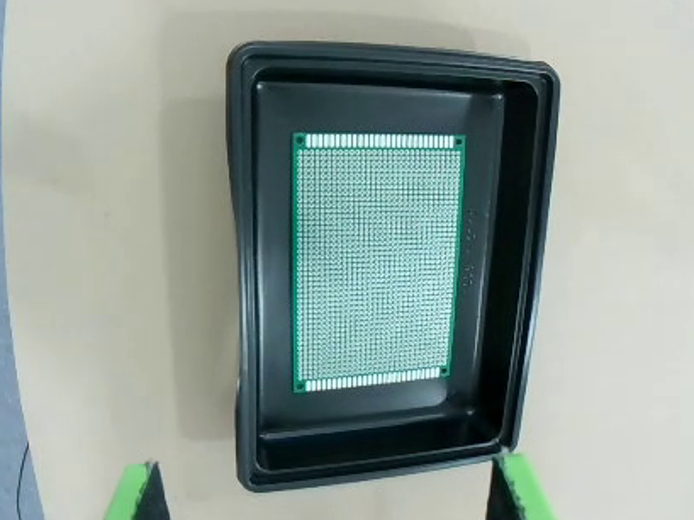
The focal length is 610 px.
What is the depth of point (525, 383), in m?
0.275
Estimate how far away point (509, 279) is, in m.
0.271
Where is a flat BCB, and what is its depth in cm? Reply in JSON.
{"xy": [377, 259], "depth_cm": 27.2}
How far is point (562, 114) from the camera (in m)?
0.279
